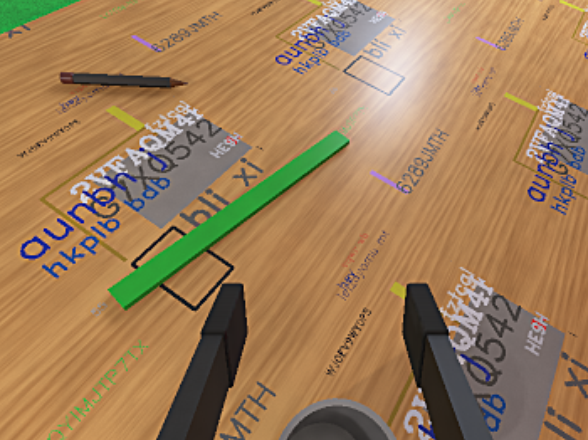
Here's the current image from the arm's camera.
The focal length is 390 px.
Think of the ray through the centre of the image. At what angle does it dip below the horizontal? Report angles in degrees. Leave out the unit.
57
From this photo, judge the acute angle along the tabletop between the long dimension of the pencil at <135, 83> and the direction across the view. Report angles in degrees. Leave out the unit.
4
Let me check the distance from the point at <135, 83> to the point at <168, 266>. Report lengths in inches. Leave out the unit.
8.3
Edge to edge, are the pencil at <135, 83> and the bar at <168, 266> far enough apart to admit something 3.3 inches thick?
yes
